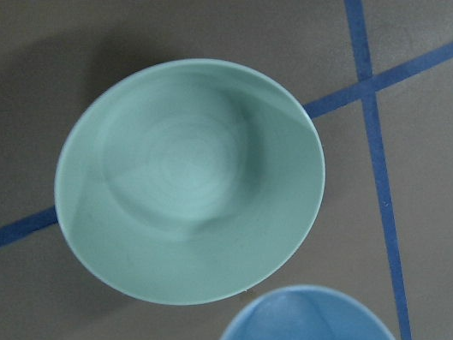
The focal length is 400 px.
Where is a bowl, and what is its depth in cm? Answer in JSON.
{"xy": [191, 171], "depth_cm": 21.2}
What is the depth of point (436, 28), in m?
0.229
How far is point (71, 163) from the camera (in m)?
0.157
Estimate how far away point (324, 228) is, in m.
0.265
